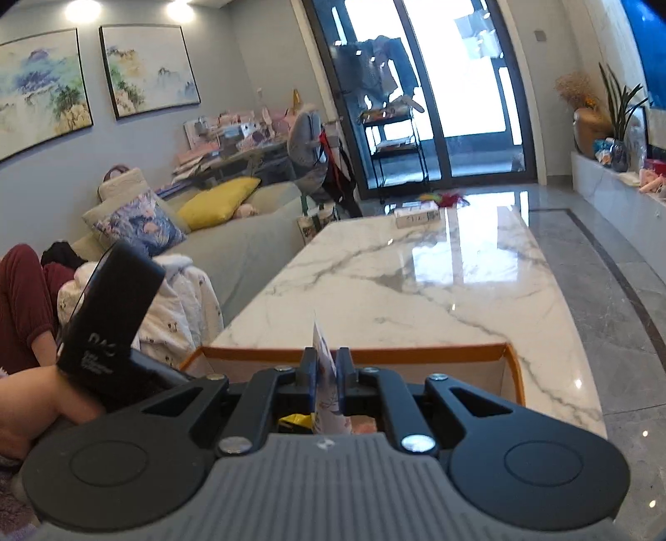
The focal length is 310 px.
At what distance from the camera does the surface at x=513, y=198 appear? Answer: 193.6 cm
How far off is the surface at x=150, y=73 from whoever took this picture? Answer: 157.0 cm
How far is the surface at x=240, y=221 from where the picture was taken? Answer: 139.8 cm
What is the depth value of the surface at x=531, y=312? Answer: 36.5 cm
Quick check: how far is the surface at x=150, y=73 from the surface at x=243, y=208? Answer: 137.6 cm
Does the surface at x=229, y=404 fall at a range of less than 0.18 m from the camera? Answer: yes
